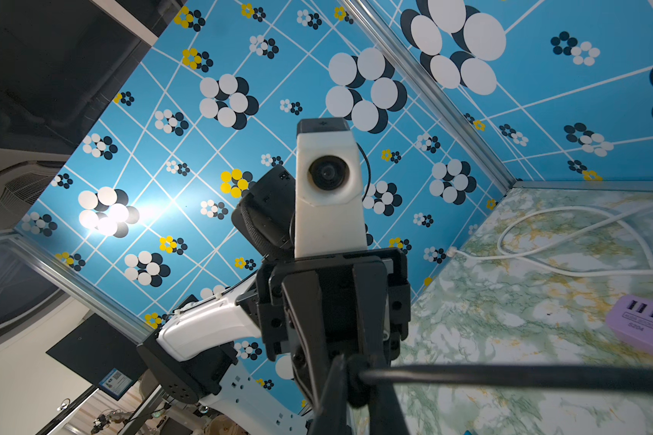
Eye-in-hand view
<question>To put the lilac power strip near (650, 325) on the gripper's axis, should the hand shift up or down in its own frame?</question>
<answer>down</answer>
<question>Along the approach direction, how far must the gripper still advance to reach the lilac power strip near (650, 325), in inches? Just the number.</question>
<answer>6.2</answer>
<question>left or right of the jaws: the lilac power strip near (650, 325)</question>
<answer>right</answer>
